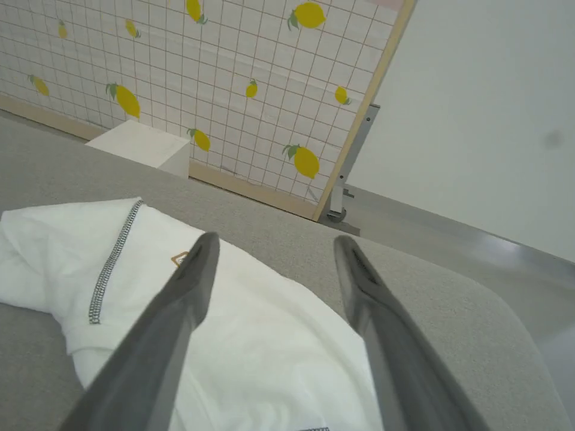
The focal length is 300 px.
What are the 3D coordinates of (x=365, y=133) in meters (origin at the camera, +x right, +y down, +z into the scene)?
(0.249, -0.265, 0.974)

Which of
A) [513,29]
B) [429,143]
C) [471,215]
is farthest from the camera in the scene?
[471,215]

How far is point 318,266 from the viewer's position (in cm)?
36.5

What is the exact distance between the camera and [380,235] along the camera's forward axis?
106.3 cm

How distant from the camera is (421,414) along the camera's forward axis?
0.182ft

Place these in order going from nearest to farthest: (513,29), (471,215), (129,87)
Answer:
(513,29) → (129,87) → (471,215)

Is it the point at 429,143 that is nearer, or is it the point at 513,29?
the point at 513,29

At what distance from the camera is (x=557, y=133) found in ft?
2.866

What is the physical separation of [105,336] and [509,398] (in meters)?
0.403

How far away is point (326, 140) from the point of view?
2.737 ft

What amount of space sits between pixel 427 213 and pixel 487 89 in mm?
456

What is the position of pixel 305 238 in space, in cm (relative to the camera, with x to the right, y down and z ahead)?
(2.4, 3.1, 40.1)

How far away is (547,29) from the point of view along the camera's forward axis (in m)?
0.741

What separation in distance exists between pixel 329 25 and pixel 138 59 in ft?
1.775

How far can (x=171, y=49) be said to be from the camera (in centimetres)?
77.2

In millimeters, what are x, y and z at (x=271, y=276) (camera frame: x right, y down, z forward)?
(-17, 61, 294)

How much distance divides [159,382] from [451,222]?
1.256 m

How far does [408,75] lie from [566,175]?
583mm

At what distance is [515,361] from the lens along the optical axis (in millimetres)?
363

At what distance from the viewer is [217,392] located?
215 mm

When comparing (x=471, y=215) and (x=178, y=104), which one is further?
(x=471, y=215)

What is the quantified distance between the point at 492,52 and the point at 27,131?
105.7 centimetres

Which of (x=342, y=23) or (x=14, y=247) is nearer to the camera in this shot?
(x=14, y=247)
